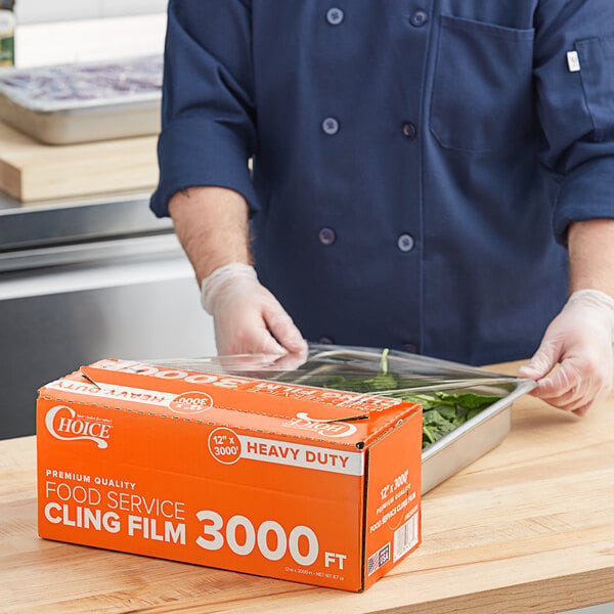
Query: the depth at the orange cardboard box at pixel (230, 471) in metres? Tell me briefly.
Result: Looks like 1.59 m.
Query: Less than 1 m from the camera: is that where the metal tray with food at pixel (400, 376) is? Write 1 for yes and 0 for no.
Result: 0
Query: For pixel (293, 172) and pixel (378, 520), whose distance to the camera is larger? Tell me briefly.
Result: My answer is pixel (293, 172).
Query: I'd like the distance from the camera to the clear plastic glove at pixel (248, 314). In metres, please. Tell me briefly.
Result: Looks like 1.99 m.
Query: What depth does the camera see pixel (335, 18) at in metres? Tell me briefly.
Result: Depth: 2.16 m.
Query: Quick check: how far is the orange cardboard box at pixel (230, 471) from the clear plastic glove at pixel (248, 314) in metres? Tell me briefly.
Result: Close to 0.42 m.
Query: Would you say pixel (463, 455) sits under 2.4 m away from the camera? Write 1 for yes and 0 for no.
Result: 1
